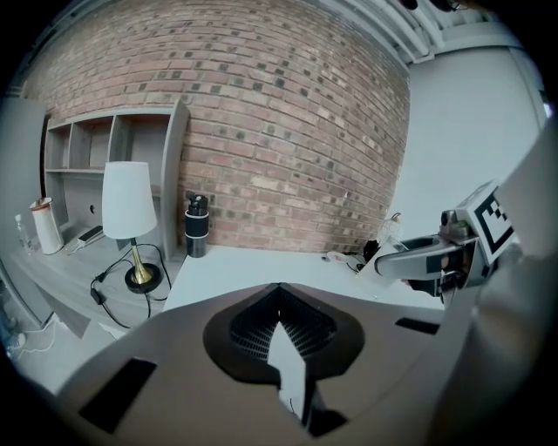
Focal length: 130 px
**Is the surface at (x=250, y=132) less than 190 millimetres from the camera?
a: Yes
b: No**
b

**I want to know how far the surface at (x=387, y=171) is from the camera.
a: 736 millimetres
b: 1475 millimetres**
a

**Please report the distance between the lens and the surface at (x=310, y=323).
a: 137 millimetres
b: 63 millimetres**
b

**So how far away from us is the surface at (x=391, y=211) in this picture?
a: 862 millimetres
b: 424 millimetres
c: 208 millimetres**
a

**Which is more close to camera, the surface at (x=332, y=189) or the surface at (x=320, y=149)?
a: the surface at (x=320, y=149)
b: the surface at (x=332, y=189)**
a

